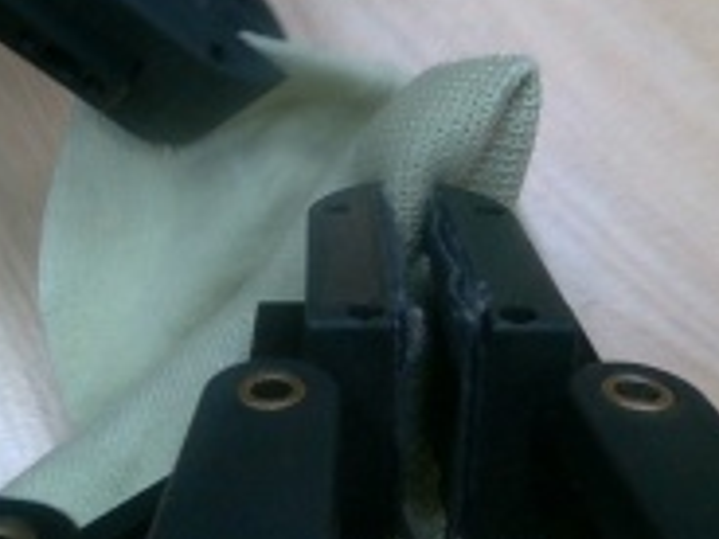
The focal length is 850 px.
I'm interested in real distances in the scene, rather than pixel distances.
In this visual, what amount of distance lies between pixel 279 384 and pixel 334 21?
0.394ft

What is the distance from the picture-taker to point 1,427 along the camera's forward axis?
0.444ft

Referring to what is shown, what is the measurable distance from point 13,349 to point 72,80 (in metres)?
0.047

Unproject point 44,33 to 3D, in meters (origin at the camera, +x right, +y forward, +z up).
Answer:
(-0.047, 0.122, 0.035)

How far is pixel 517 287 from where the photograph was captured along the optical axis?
0.077 metres

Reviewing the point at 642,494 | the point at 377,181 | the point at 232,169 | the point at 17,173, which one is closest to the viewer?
the point at 642,494

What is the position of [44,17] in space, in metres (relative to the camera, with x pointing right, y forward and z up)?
(-0.047, 0.122, 0.037)

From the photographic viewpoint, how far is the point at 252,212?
119 millimetres

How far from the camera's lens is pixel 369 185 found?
100mm

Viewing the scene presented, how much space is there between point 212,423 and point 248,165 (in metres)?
0.064

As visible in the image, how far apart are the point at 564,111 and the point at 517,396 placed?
10.5cm

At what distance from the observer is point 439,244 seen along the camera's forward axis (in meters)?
0.091

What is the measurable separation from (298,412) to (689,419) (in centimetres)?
3.0

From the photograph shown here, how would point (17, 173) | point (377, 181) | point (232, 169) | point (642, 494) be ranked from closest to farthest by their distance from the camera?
point (642, 494)
point (377, 181)
point (232, 169)
point (17, 173)

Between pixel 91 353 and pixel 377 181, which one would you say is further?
pixel 91 353

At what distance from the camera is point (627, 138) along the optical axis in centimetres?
16.4

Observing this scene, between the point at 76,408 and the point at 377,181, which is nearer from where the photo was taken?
the point at 377,181

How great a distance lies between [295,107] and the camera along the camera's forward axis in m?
0.120

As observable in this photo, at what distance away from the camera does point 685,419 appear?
2.63 inches

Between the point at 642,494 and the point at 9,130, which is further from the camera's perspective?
the point at 9,130

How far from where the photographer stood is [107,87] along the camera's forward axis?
0.405 ft

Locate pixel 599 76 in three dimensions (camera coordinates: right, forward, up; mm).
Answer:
(48, 170, 39)
